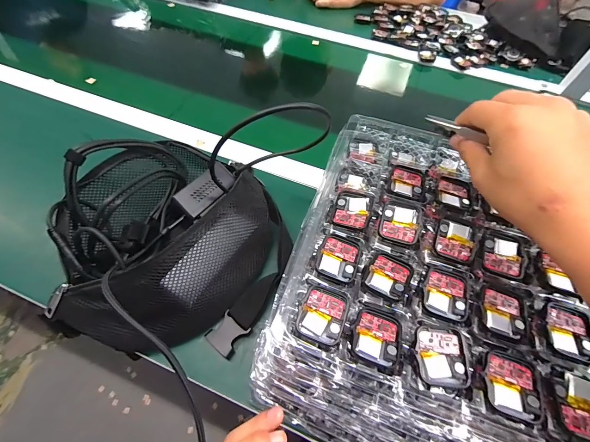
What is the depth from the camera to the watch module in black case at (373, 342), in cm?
23.2
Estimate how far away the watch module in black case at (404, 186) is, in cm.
31.4
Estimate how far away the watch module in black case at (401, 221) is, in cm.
28.3
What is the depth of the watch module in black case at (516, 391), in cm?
21.4
